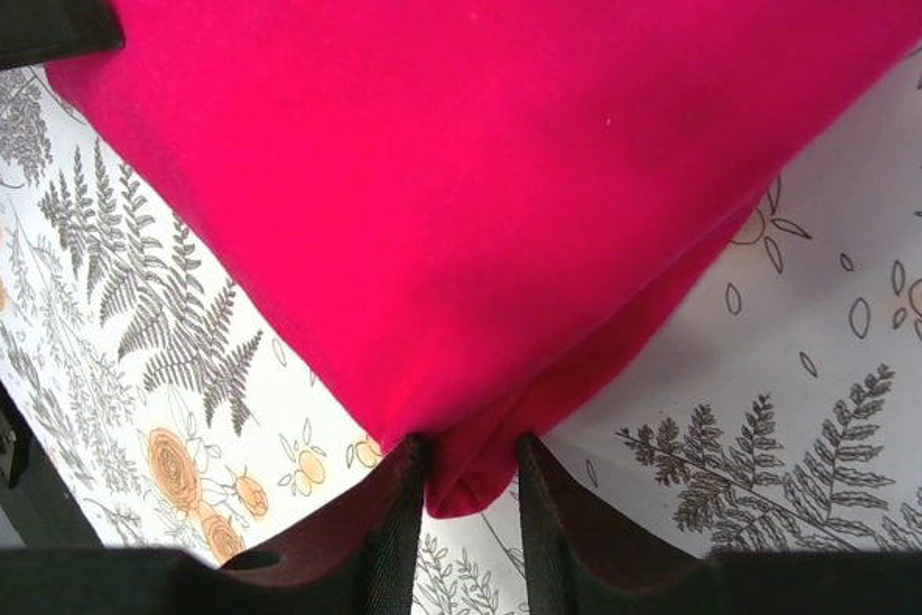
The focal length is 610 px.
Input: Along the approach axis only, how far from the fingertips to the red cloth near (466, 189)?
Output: Looks like 33 mm.
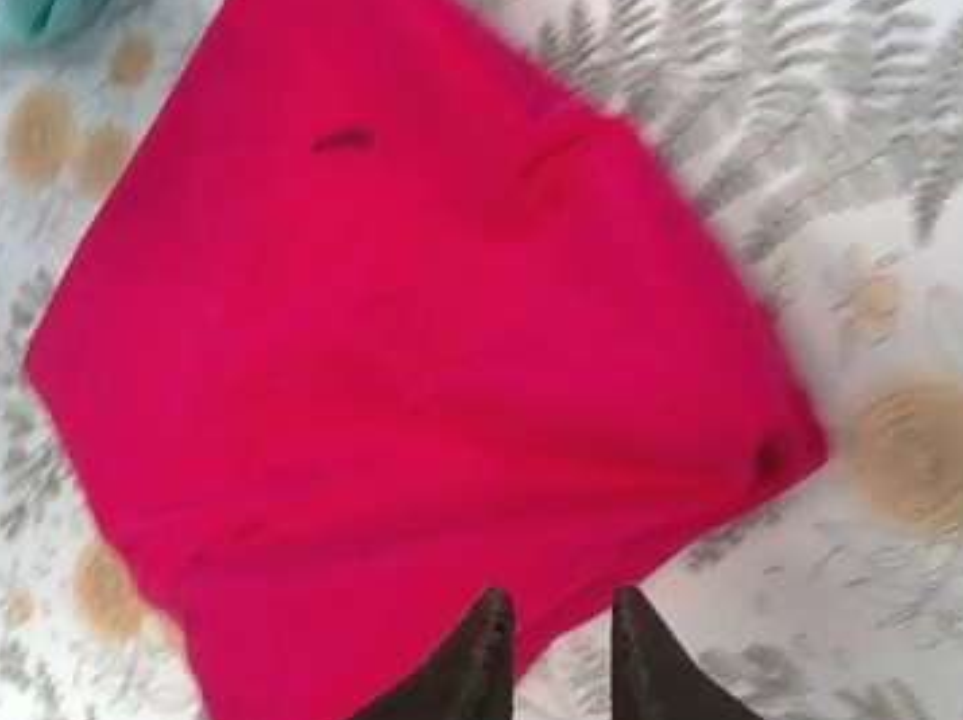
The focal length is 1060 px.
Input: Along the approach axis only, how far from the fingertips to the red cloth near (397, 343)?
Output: Looks like 144 mm.
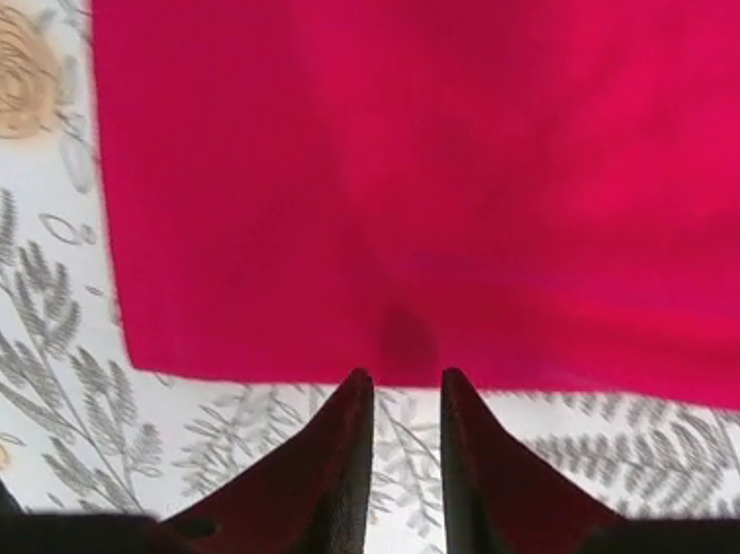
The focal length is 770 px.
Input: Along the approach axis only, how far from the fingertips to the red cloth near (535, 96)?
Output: Looks like 33 mm.
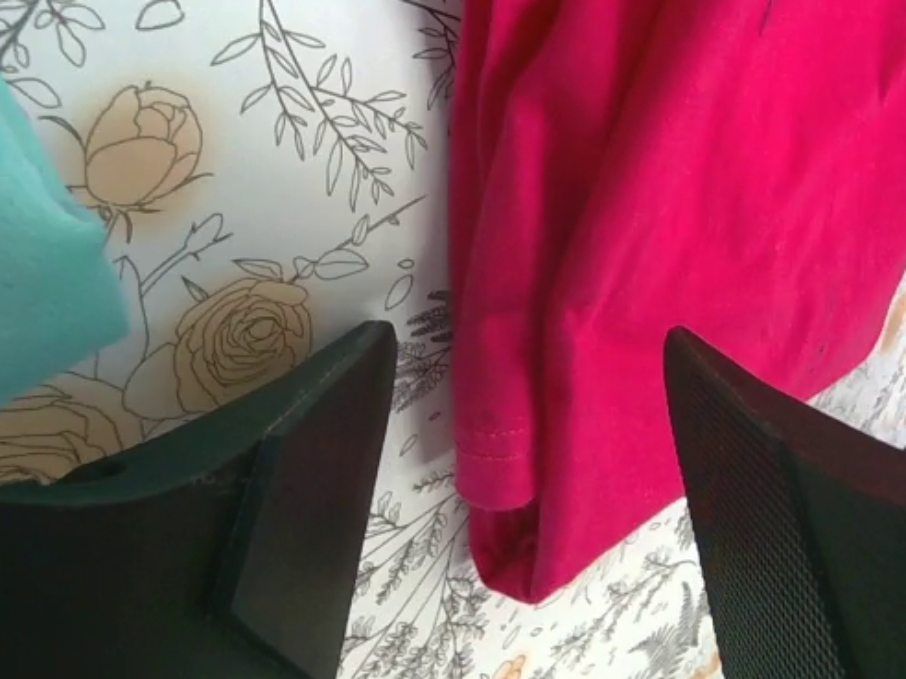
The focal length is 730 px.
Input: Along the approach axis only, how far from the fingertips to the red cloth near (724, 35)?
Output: Looks like 38 mm.
